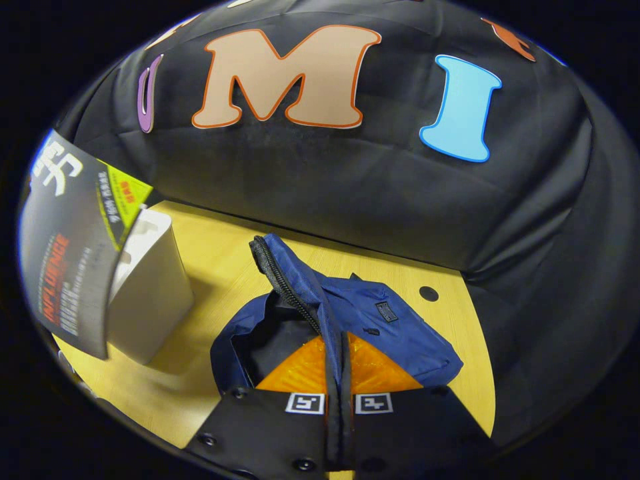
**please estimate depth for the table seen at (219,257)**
I'd estimate 47.7 centimetres.

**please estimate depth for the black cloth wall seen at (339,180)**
I'd estimate 44.9 centimetres.

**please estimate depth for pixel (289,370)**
I'd estimate 9.3 centimetres.

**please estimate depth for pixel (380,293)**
I'd estimate 40.8 centimetres.

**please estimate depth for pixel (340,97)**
I'd estimate 32.6 centimetres.

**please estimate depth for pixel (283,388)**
I'd estimate 7.6 centimetres.

